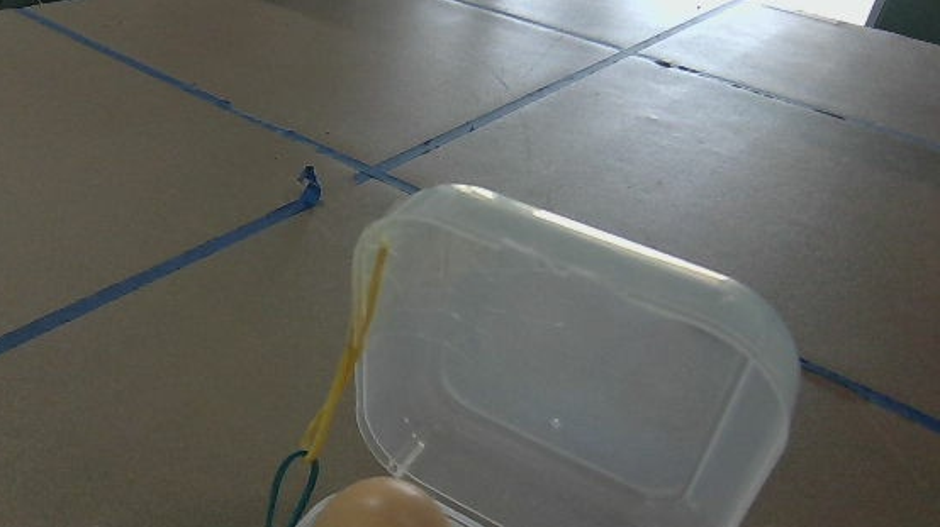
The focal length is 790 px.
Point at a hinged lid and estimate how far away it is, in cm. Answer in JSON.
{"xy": [567, 380], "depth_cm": 19.8}
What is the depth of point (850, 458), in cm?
33.1
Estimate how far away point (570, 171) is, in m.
0.534
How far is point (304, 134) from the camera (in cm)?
53.9
